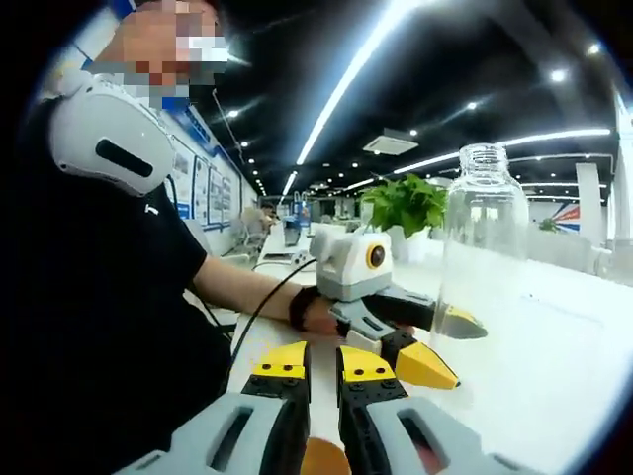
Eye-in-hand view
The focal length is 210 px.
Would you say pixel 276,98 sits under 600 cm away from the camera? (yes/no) yes
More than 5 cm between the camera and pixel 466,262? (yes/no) yes
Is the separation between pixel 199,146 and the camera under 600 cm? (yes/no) yes
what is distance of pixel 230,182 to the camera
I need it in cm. 482
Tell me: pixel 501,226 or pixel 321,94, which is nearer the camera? pixel 501,226
